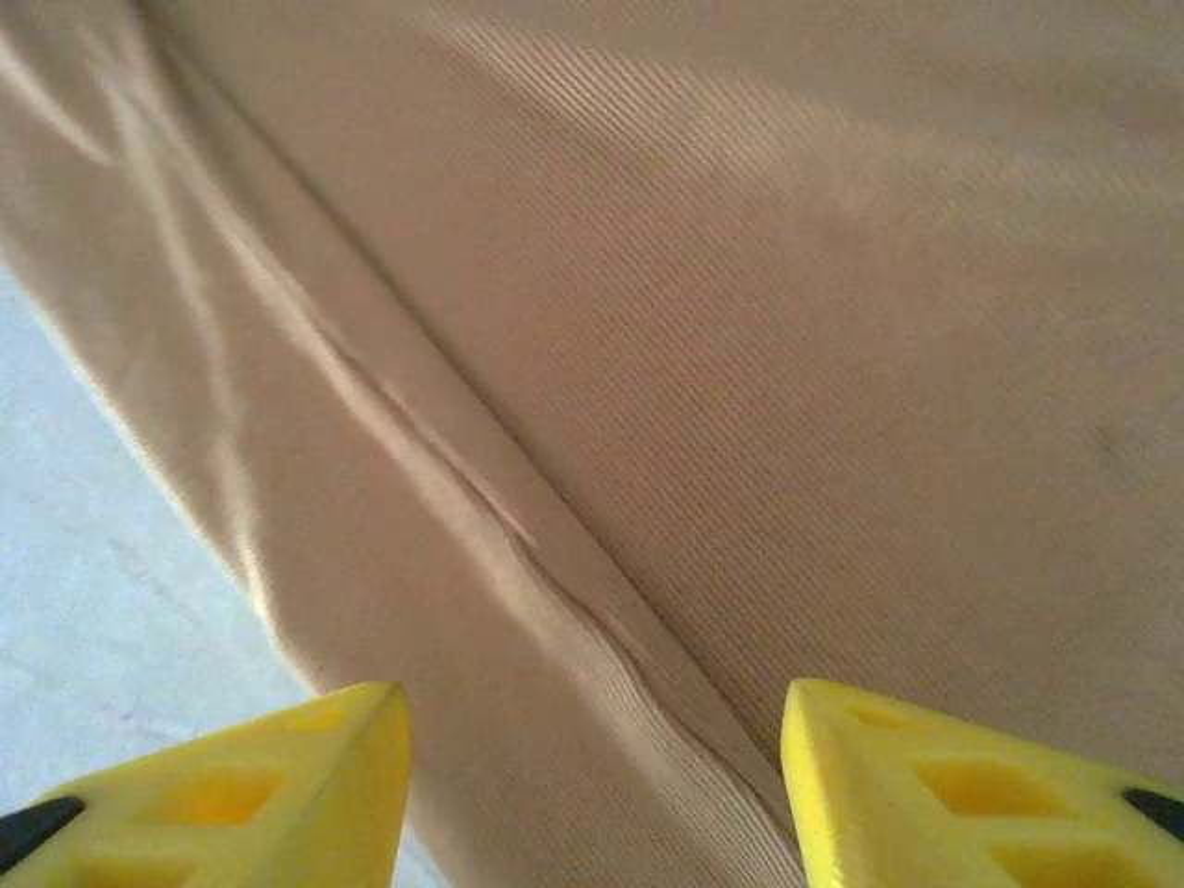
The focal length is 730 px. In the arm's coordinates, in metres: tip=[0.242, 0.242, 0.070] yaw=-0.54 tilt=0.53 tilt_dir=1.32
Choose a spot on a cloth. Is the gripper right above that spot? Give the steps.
Cloth: pixel (611, 370)
Where the gripper would land: (642, 628)
Gap right in the image ≈ -0.005 m
Gap up in the image ≈ 0.053 m
Image right, in the arm's axes = (cos(yaw), sin(yaw)) = (cos(-0.54), sin(-0.54)) = (0.858, -0.514)
Image up, in the arm's axes = (-sin(yaw), cos(yaw)) = (0.514, 0.858)
Move = gap right × image right + gap up × image up = -0.005 × (0.858, -0.514) + 0.053 × (0.514, 0.858) = (0.023, 0.048) m
Target = tip + move = (0.242, 0.242) + (0.023, 0.048) = (0.265, 0.290) m
Distance to move = √(0.023² + 0.048²) = 0.053 m
Lined up (within 0.02 m)? 0.053 ≥ 0.02, so no
